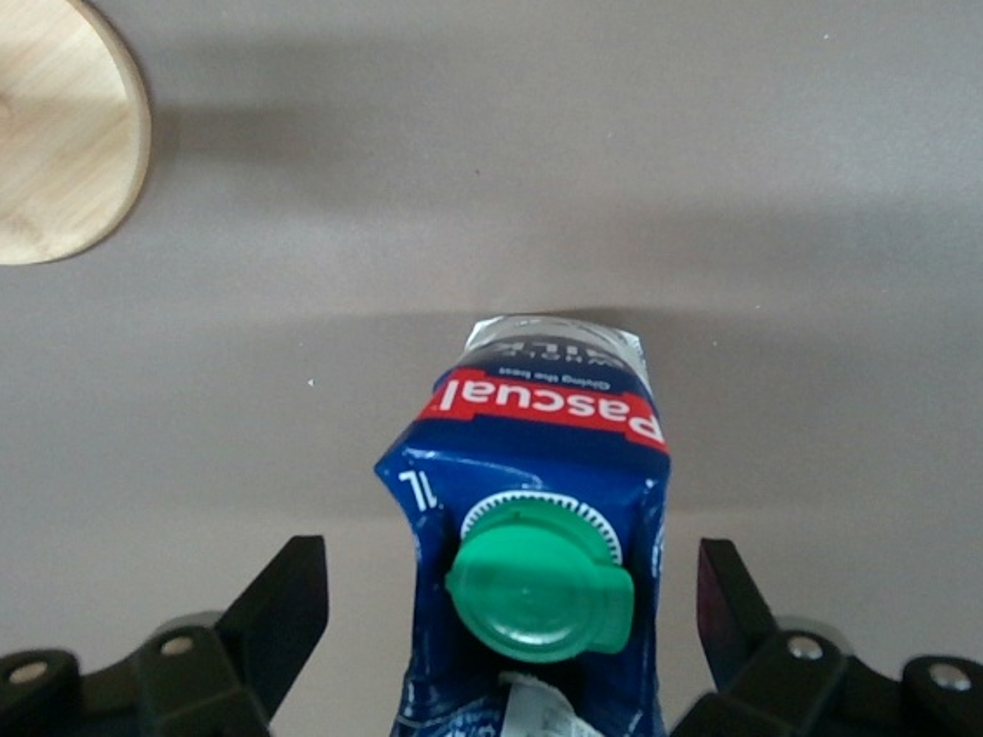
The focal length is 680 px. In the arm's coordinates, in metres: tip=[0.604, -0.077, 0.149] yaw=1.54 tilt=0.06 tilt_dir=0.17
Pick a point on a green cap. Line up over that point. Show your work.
Green cap: at (538, 588)
Spot straight below the gripper: (511, 581)
Gap right in the image: about 0.007 m
Gap up in the image: about 0.019 m
Image right, in the arm's axes = (cos(yaw), sin(yaw)) = (cos(1.54), sin(1.54)) = (0.031, 1.000)
Image up, in the arm's axes = (-sin(yaw), cos(yaw)) = (-1.000, 0.031)
Move = gap right * image right + gap up * image up = 0.007 * (0.031, 1.000) + 0.019 * (-1.000, 0.031) = (-0.019, 0.008) m
Goal = tip + move = (0.604, -0.077) + (-0.019, 0.008) = (0.585, -0.069) m
Distance to move = sqrt((-0.019)^2 + 0.008^2) = 0.021 m
Lined up to begin with (within 0.02 m)? 0.021 >= 0.02, so no
